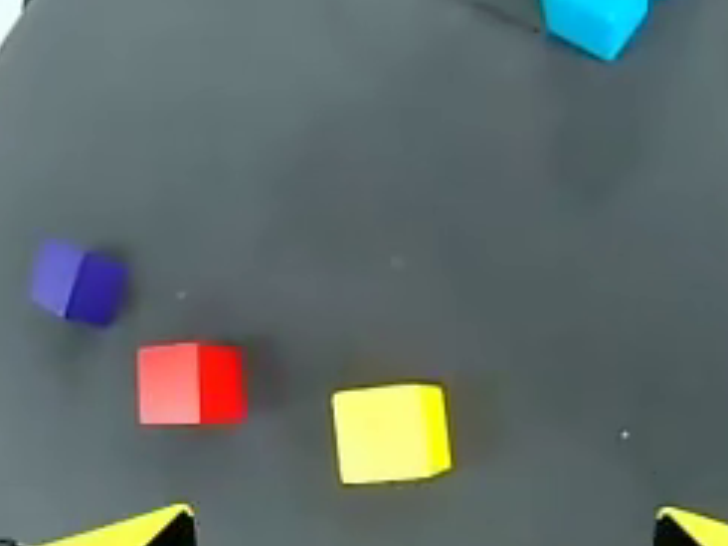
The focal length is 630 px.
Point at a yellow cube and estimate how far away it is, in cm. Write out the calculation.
Position in the image: (392, 431)
Edges: (387, 387), (396, 482)
Size in the image = sqrt((396 - 387)^2 + (482 - 387)^2) = 95 px
Actual size ≈ 3.0 cm
Distance from the camera = focal length * actual size / size in the image = 630 * 3.0 / 95 = 19.9 cm
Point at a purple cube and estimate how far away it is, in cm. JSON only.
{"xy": [79, 284], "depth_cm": 24.5}
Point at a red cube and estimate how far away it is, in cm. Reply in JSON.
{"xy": [189, 386], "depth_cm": 21.6}
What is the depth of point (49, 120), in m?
0.307
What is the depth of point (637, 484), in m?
0.198
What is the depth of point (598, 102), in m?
0.224
